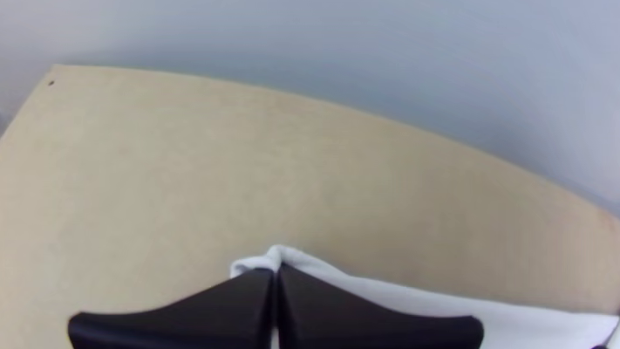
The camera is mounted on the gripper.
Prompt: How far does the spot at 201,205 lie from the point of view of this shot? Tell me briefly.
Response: Roughly 157 millimetres.

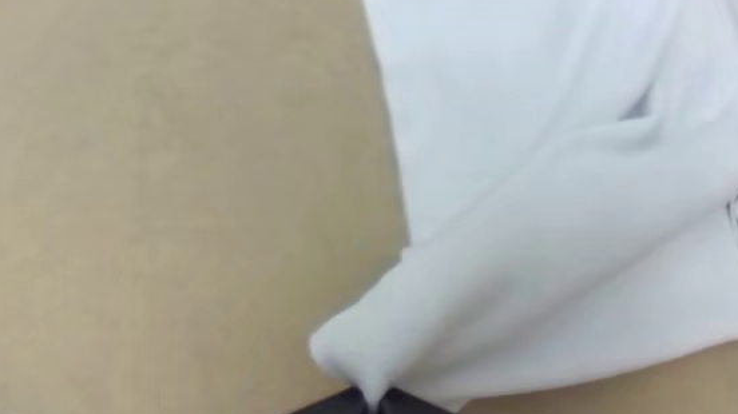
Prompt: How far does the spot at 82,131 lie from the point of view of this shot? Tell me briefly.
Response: Roughly 193 millimetres.

